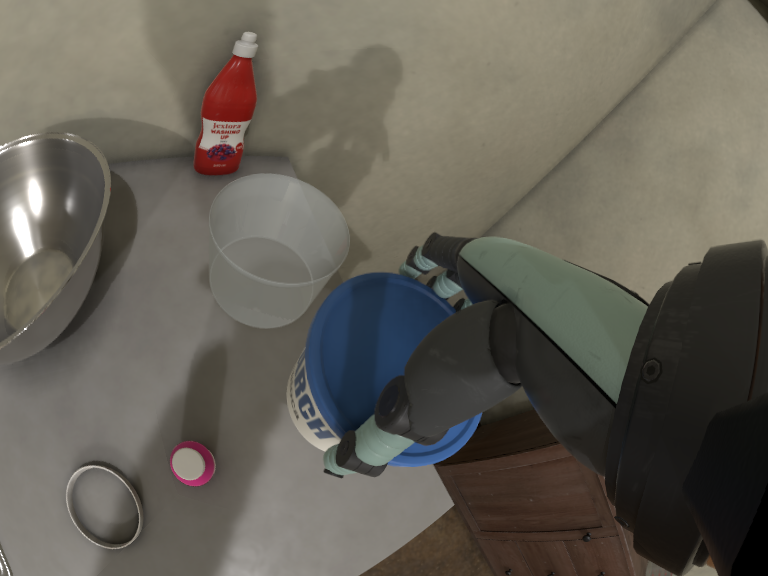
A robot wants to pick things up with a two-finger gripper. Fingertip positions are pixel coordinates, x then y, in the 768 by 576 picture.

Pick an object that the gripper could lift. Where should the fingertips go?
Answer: [[86, 461], [128, 549]]

